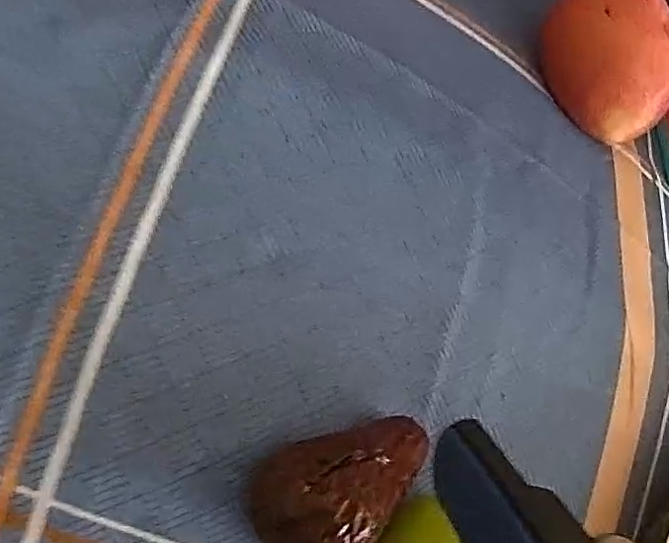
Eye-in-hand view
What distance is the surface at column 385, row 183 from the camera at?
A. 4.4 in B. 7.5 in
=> B
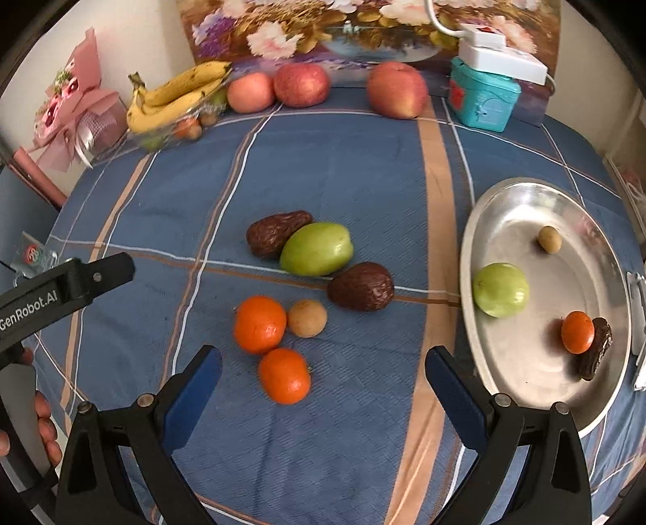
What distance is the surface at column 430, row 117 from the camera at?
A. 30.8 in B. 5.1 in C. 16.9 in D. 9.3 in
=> D
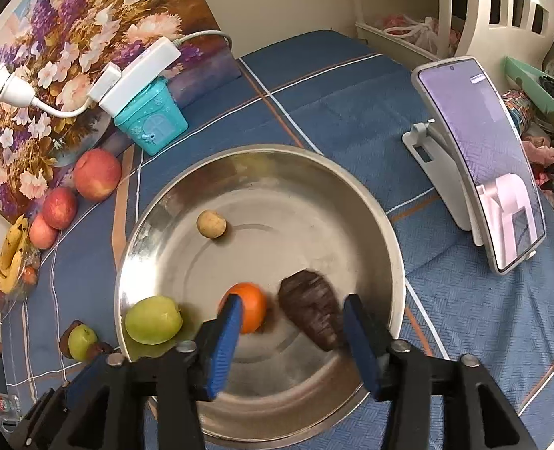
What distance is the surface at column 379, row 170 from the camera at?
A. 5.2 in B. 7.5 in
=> B
